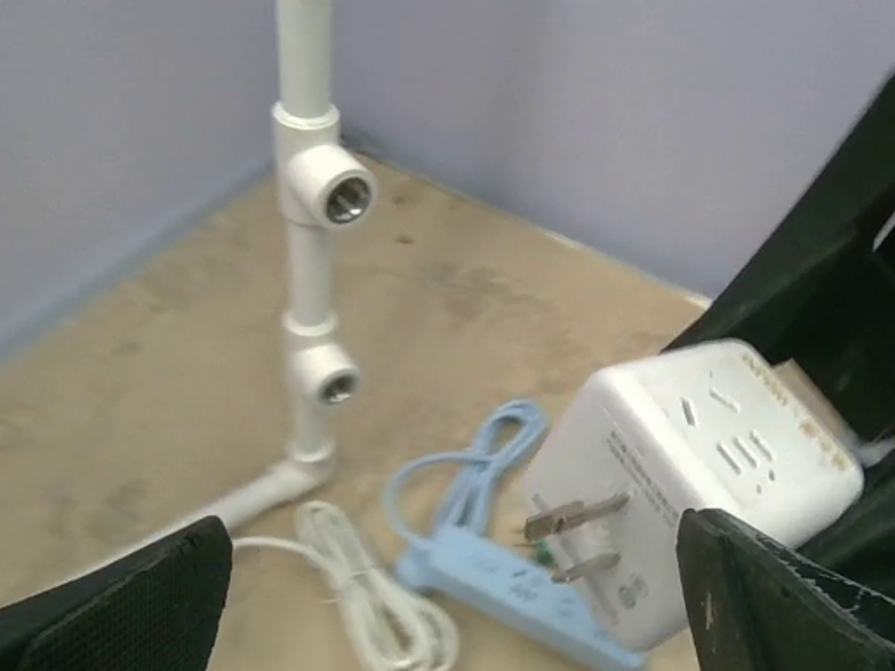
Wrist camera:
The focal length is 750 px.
(1) Which horizontal direction in the frame leads the white power strip at (684, 433) to the blue power strip at (459, 566)?
Solution: left
(2) For the white power strip at (684, 433) to reach the blue power strip at (459, 566), which vertical direction in the image does it need to move?
Solution: down
(3) is the blue power strip at (459, 566) closer to the camera than the white power strip at (684, 433) or farther? one word please
Solution: farther
